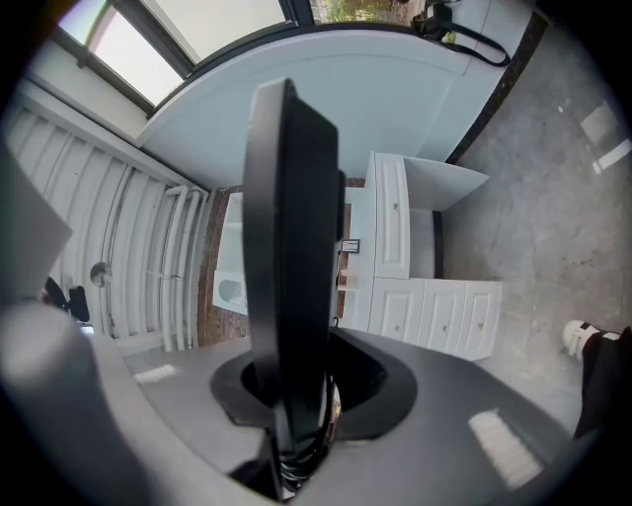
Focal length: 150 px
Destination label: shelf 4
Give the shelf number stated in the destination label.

Shelf 4

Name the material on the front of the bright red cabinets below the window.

The cabinets are white, not red.

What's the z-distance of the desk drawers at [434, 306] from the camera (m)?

0.52m.

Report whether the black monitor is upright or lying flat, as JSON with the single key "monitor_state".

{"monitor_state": "upright"}

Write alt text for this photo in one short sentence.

A fisheye view of a black monitor seen edge-on, with white cabinets and a window behind it.

